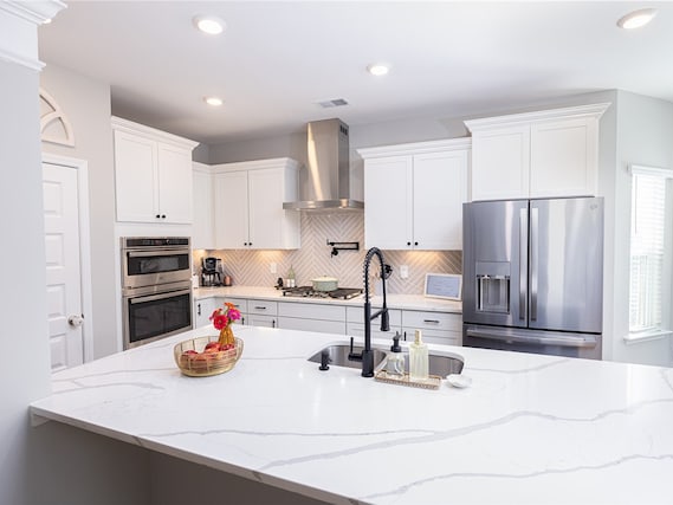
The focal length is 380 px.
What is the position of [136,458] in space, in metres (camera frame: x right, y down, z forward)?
(-0.86, 0.89, 1.65)

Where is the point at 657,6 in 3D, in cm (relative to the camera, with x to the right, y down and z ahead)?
(167, -128, 197)

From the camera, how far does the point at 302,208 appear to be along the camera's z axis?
3.81 m

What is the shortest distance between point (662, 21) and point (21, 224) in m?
3.21

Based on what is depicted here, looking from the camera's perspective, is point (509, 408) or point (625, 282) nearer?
point (509, 408)

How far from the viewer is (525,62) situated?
102 inches

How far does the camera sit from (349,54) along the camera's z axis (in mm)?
2472

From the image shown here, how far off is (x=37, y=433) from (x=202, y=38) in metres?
2.12

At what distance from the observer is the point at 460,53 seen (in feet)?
8.06

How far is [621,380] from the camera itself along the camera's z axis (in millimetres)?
1419

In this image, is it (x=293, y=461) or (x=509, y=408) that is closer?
(x=293, y=461)

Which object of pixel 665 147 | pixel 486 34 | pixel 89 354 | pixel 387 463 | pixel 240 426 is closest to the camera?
pixel 387 463

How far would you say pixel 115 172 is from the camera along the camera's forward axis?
294 cm

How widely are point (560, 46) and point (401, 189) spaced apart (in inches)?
62.1

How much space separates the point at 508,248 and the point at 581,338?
0.80 m

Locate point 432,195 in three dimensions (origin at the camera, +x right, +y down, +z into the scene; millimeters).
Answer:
(865, -512, 3432)

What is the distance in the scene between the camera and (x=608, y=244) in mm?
3155

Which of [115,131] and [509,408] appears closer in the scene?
[509,408]

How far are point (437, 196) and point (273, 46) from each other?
72.3 inches

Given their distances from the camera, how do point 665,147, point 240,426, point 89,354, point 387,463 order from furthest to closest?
1. point 665,147
2. point 89,354
3. point 240,426
4. point 387,463

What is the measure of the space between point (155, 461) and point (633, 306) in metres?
3.71

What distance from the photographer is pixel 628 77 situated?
9.34ft

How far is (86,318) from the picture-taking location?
8.94 ft
